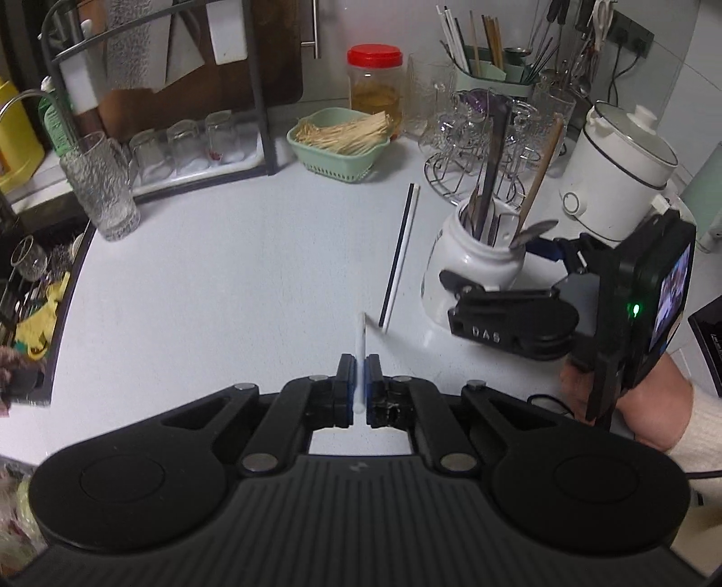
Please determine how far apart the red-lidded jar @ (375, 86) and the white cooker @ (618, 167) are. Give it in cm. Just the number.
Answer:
39.4
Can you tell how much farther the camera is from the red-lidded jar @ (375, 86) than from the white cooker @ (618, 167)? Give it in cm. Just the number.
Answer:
12.0
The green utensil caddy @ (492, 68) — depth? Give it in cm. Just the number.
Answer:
48.1
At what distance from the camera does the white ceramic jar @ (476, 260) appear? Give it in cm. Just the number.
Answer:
26.7
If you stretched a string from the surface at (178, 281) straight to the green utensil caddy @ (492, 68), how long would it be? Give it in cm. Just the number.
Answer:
60.8
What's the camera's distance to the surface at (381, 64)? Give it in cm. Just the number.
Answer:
44.6
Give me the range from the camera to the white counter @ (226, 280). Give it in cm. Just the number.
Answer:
38.3
